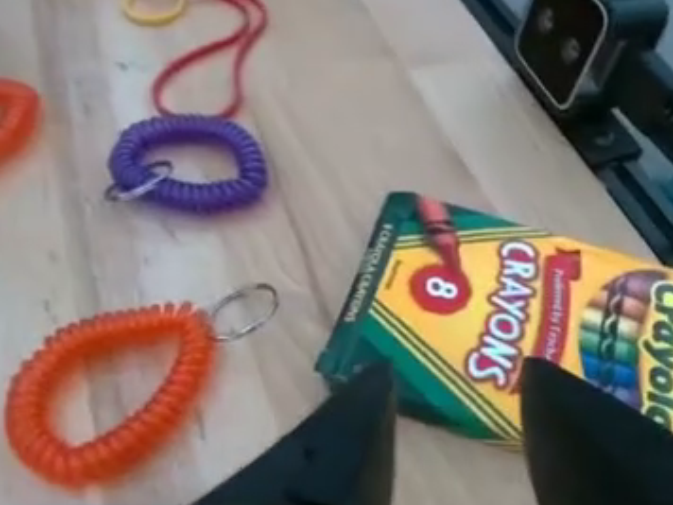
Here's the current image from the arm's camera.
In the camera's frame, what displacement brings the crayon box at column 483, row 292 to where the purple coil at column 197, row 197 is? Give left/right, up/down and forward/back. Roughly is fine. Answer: Left by 9 centimetres, up by 3 centimetres, forward by 2 centimetres.
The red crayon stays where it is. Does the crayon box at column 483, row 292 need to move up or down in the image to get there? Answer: Up.
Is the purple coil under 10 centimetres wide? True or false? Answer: True.
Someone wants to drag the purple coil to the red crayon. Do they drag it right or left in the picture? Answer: Right.
